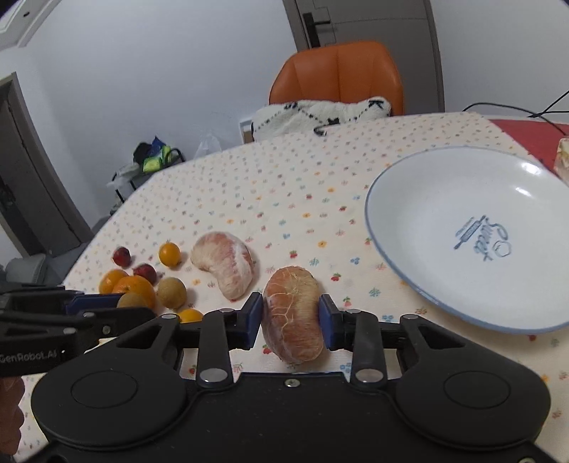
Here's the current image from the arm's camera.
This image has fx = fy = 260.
Please determine how far apart point (228, 144) and point (323, 402) are.
1: 176 cm
2: 273 cm
3: 422 cm
4: 114 cm
Answer:
1
Please determine how far apart point (100, 70) and point (418, 324) are.
1: 160 cm
2: 71 cm
3: 107 cm
4: 240 cm
Answer:
4
Please determine how far apart point (419, 124) and point (221, 79) are.
1: 306 cm
2: 617 cm
3: 152 cm
Answer:
3
For point (323, 402) and point (419, 124), which is farther from the camera?
1: point (419, 124)
2: point (323, 402)
Answer:
1
Who's closer to the camera, point (418, 324) or point (100, 70)?
1: point (418, 324)
2: point (100, 70)
Answer:
1
